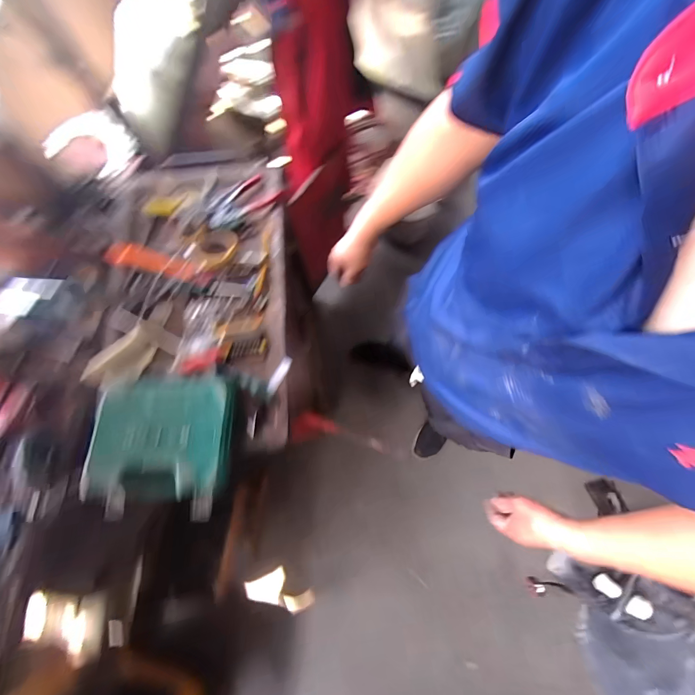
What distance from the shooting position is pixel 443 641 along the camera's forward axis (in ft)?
3.981

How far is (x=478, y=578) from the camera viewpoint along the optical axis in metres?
1.243

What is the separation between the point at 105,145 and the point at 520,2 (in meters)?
1.212

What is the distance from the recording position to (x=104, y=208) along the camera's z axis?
0.881 meters

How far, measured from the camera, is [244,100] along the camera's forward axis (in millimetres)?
1806

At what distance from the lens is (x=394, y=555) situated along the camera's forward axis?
1.353 meters

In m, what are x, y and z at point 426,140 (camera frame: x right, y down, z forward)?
(0.107, -0.281, 0.423)

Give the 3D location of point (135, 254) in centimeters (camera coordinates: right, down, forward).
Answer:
(-48.0, -21.1, 70.7)

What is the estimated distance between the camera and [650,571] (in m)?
0.361

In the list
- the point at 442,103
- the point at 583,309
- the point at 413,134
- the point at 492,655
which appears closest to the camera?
the point at 583,309

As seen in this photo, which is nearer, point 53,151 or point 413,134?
point 413,134

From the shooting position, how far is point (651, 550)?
0.365m

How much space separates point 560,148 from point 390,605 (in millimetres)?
1618

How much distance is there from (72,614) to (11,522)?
22.88 inches

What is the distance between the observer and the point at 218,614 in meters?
1.261

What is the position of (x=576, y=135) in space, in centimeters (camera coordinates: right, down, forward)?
(11.7, -10.9, 16.0)

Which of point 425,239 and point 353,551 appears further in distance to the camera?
point 425,239

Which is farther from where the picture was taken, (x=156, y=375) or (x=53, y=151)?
(x=53, y=151)

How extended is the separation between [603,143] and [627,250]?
0.053 meters

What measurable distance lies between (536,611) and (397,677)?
603 mm

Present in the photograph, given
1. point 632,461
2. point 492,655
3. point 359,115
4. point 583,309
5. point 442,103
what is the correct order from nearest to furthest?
point 583,309, point 632,461, point 442,103, point 492,655, point 359,115

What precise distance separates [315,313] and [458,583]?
1.261 m

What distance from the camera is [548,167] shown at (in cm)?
17.8
